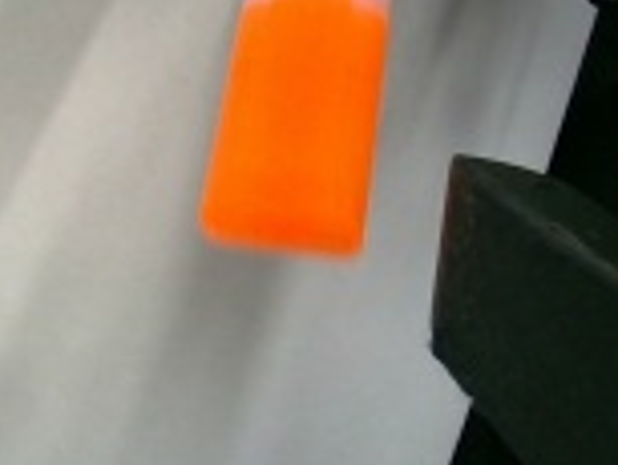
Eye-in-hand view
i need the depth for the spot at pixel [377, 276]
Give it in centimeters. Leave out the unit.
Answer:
23.3
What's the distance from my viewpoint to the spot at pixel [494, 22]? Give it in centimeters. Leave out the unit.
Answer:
25.6
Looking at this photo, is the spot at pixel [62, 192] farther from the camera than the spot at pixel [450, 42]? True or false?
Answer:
false
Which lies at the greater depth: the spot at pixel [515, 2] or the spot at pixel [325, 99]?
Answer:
spot at pixel [515, 2]
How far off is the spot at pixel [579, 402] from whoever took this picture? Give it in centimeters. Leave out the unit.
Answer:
8.6
